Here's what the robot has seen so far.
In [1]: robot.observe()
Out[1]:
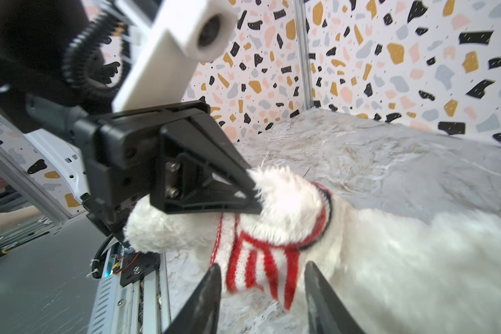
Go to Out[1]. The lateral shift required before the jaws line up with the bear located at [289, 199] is 0.7 inches right.
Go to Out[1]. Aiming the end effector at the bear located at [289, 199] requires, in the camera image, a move up.
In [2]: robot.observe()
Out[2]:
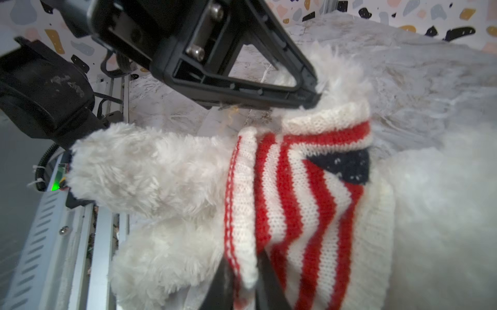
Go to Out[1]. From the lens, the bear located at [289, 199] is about 4.3 inches away.
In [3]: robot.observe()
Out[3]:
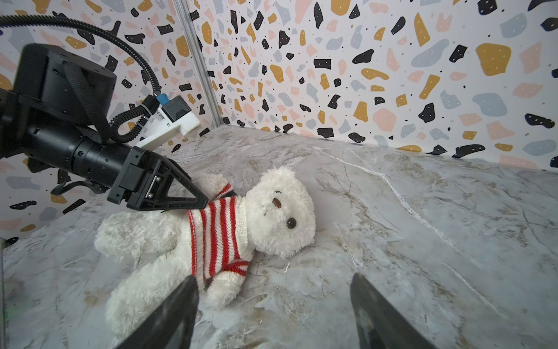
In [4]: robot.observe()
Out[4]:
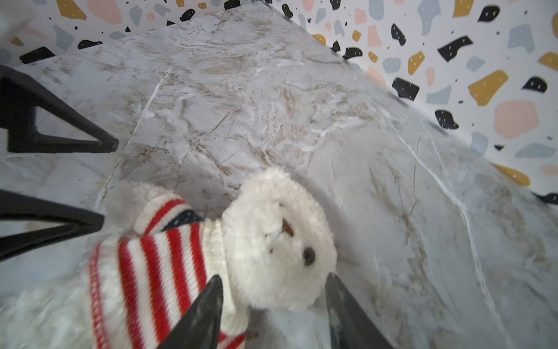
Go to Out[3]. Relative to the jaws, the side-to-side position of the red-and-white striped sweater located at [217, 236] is 3.0 inches left.
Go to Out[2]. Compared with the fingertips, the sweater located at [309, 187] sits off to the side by 1.3 inches right.
